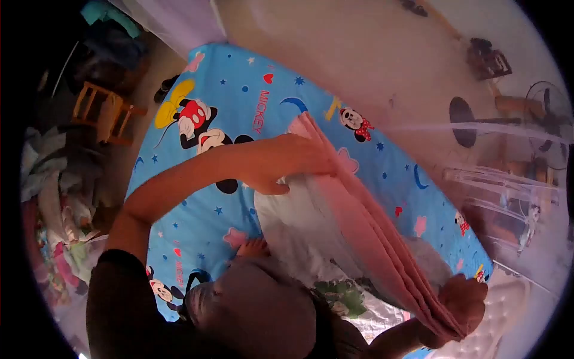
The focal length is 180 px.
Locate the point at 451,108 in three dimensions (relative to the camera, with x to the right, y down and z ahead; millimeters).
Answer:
(1209, -618, 1015)

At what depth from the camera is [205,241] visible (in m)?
0.479

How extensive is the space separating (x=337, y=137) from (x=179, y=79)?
0.507 metres

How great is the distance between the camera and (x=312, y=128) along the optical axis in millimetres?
339

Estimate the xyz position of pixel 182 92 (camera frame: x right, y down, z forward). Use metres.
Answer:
(-0.334, -0.261, 0.392)

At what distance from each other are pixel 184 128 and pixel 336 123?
1.382 feet

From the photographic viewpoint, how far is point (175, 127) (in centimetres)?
40.7

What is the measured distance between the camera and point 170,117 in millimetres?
393

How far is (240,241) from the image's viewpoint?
49.7cm

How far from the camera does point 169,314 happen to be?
0.489 m

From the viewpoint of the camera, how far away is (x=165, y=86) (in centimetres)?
72.4

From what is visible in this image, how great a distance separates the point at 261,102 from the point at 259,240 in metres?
0.386

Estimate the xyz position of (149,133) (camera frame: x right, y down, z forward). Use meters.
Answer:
(-0.453, -0.154, 0.391)

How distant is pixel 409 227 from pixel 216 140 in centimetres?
64.4

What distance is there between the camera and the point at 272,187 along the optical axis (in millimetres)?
253

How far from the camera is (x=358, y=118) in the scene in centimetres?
48.1

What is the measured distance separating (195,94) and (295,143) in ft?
1.217
